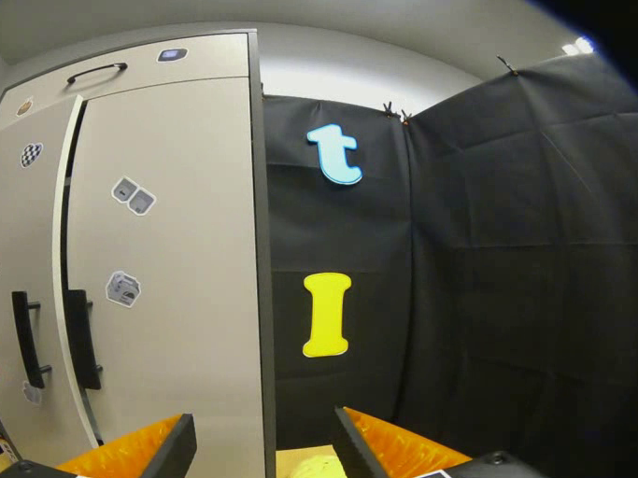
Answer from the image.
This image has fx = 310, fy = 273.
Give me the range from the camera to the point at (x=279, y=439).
approx. 85.0 centimeters

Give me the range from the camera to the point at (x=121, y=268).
approx. 30.0 centimeters

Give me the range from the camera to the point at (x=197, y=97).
approx. 35.7 centimeters

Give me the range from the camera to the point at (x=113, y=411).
approx. 26.2 centimeters

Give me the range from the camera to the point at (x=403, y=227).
approx. 110.8 centimeters

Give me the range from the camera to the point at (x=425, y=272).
approx. 104.3 centimeters

